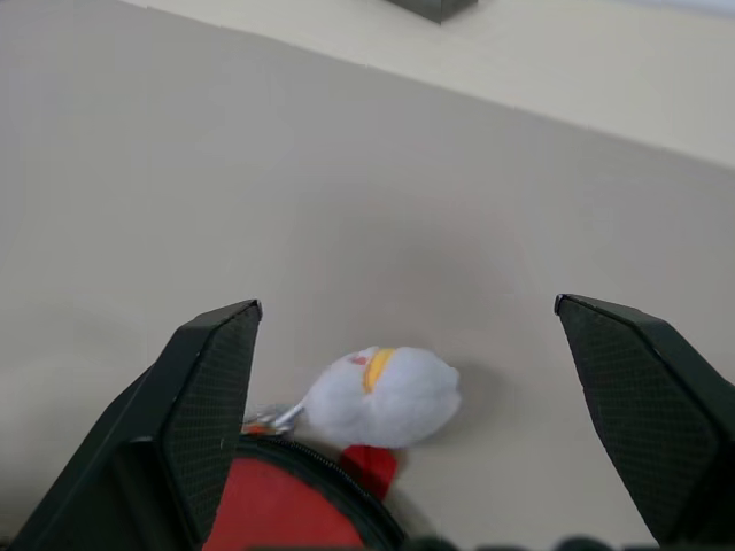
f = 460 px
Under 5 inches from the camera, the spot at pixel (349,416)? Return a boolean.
False
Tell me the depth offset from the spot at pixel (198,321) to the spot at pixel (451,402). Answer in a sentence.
From the camera, the spot at pixel (451,402) is more distant than the spot at pixel (198,321) by 5.1 inches.
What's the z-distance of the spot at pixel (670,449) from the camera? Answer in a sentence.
From the viewpoint of this photo, the spot at pixel (670,449) is 2.7 inches away.
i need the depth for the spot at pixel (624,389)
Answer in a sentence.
In this image, the depth of the spot at pixel (624,389) is roughly 3.2 inches.
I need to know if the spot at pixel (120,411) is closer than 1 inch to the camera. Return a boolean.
False
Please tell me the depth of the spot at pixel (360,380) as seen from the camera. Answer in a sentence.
Relative to the camera, the spot at pixel (360,380) sits at a depth of 8.6 inches.
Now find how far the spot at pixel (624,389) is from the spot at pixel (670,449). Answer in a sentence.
The straight-line distance between the spot at pixel (670,449) and the spot at pixel (624,389) is 0.5 inches.
